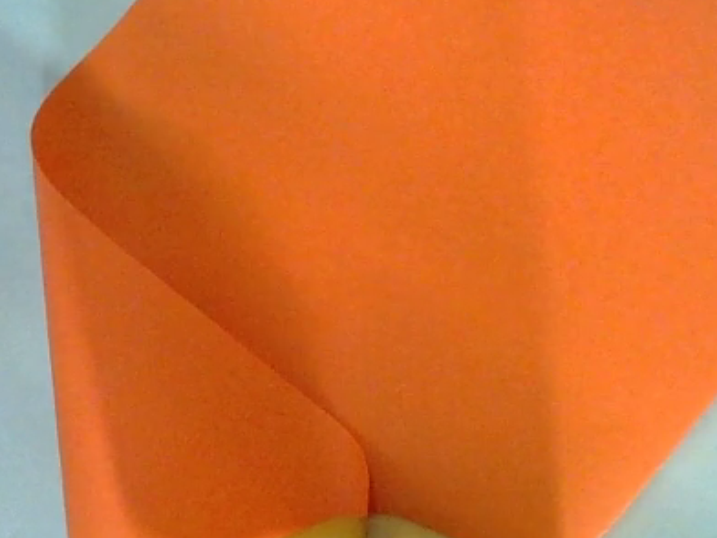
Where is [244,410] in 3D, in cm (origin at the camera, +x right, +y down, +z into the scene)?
(-1.6, 2.0, 9.8)

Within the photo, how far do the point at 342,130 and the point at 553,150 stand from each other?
0.091 feet

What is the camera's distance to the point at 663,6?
0.084m

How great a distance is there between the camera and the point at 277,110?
10.1 cm

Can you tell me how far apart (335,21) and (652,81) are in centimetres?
4.3

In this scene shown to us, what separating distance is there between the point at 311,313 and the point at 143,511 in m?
0.039

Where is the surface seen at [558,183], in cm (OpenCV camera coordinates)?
(2.4, -1.0, 8.8)

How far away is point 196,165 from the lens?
0.105 metres

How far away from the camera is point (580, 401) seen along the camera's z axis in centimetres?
8.5

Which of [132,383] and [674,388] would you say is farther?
[132,383]

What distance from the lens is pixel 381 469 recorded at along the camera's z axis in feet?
0.301

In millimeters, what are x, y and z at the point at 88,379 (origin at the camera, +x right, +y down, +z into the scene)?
(-41, 17, 107)

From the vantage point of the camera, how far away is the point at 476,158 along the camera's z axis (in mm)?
91

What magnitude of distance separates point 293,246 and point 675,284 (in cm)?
4.8

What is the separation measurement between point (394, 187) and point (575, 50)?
0.090ft

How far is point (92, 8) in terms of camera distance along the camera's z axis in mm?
118

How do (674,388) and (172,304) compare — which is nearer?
(674,388)

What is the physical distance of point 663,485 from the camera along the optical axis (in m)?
0.081

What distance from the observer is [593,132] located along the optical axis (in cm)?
8.6

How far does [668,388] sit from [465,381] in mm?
23
